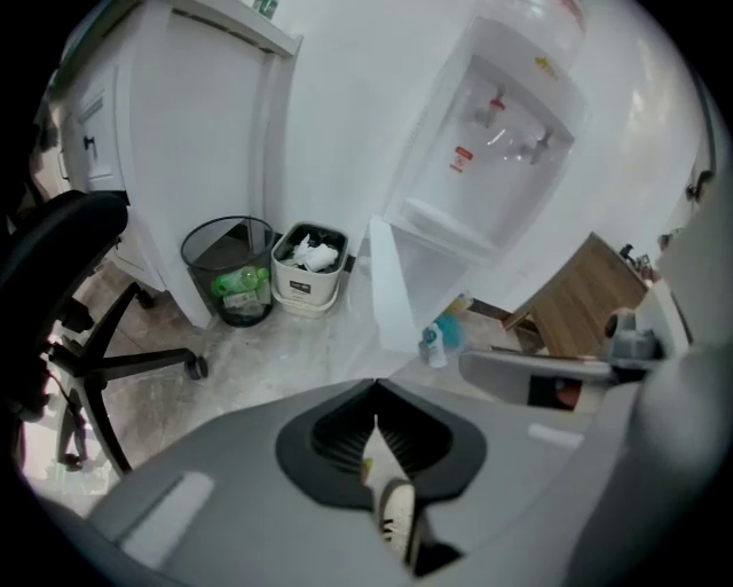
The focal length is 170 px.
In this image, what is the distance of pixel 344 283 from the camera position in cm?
69.3

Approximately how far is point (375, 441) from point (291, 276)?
1.625 ft

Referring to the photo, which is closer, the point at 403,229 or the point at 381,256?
the point at 381,256

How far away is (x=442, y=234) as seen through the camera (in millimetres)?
306

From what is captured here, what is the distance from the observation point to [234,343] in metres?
0.427

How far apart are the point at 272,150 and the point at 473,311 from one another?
3.811 ft

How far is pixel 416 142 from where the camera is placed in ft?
0.722

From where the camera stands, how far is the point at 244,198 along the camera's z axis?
1.553ft

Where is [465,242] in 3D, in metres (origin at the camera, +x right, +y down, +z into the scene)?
(0.190, -0.101, 0.305)

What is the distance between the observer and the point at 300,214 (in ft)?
1.939

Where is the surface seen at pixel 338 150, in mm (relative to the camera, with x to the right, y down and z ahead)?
(-89, -430, 428)

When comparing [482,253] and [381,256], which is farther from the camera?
[482,253]

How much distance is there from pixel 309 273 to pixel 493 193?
443 mm

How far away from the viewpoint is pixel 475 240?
29.7 cm

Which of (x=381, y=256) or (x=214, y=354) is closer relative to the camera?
(x=381, y=256)

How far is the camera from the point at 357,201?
1.782 ft

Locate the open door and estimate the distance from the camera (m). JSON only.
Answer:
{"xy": [389, 286], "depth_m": 0.200}

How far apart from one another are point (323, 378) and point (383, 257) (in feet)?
1.280
